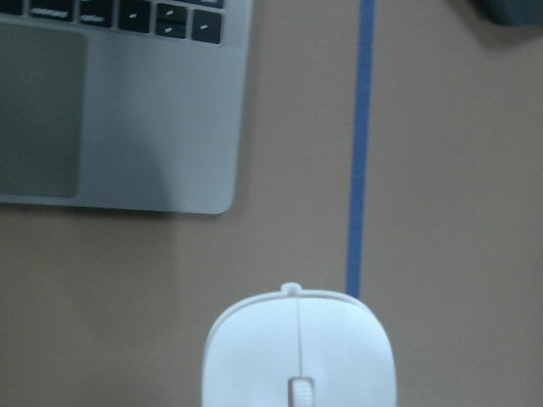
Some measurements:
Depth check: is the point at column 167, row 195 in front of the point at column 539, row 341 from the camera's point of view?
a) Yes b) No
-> a)
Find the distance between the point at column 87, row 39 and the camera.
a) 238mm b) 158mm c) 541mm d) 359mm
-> a)
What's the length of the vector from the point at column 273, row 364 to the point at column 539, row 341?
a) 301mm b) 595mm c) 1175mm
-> a)
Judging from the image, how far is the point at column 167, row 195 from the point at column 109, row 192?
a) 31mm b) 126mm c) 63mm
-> a)
